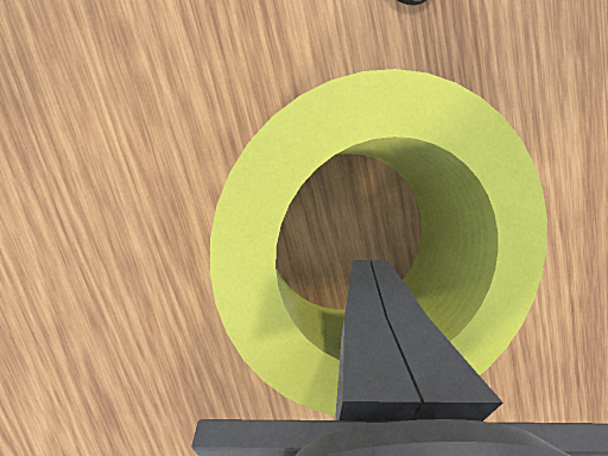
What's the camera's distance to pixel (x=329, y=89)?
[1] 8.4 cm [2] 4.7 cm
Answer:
1
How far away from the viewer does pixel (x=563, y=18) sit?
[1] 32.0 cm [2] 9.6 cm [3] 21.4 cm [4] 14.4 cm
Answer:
4
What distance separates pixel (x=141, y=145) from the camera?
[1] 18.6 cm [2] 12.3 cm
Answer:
2
